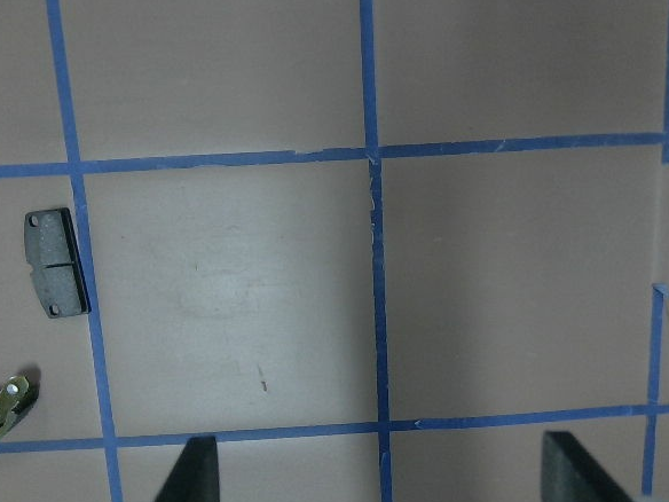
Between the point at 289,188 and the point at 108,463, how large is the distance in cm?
29.2

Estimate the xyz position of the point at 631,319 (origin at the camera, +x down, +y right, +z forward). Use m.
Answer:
(0.059, 0.257, 0.459)

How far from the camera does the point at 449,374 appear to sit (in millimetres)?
463

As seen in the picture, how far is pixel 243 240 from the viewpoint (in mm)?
439

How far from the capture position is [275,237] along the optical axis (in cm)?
44.0

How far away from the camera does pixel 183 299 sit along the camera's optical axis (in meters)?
0.45

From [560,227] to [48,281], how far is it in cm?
42.3

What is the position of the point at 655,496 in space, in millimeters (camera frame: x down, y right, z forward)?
(228, 298, 487)

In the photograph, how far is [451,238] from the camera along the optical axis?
1.455ft

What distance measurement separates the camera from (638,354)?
0.46m

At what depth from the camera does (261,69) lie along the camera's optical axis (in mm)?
418

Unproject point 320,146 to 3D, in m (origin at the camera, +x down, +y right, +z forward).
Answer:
(-0.084, -0.012, 0.428)

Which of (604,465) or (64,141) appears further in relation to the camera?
(604,465)

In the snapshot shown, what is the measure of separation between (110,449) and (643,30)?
565 millimetres

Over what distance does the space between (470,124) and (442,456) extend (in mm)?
291

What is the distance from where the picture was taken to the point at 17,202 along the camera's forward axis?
430 millimetres

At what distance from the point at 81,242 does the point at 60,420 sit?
0.523ft

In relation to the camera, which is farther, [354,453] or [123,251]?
[354,453]

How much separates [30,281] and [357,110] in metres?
0.30

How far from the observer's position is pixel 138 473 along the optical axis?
471 millimetres
